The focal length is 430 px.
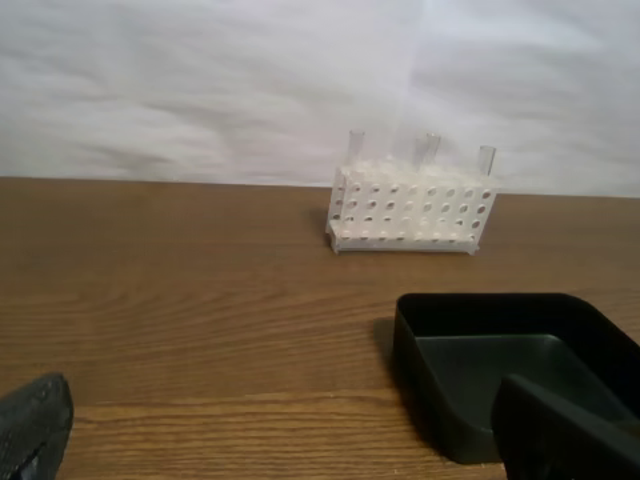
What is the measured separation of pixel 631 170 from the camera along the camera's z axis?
2.559 feet

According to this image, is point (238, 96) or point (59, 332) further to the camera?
point (238, 96)

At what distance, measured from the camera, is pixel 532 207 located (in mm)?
711

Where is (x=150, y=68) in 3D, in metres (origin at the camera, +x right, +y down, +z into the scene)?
(-0.216, -0.217, 0.527)

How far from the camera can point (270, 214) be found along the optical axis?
559mm

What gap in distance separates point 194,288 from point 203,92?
0.948 ft

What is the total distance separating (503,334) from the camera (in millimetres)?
406

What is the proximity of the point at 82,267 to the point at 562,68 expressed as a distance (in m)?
0.686

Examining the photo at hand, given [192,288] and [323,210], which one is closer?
[192,288]

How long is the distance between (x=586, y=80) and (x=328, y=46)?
39.3 centimetres

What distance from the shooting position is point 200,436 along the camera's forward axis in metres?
0.271

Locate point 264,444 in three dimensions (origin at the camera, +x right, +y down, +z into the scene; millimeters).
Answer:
(-36, 132, 275)

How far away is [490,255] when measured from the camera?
551 mm

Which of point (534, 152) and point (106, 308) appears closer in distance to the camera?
point (106, 308)

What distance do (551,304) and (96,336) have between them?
391 mm

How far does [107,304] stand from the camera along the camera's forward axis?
36.3cm

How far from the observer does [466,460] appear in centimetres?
28.4

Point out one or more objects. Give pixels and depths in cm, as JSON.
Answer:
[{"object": "white backdrop", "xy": [128, 80], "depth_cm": 52.9}]
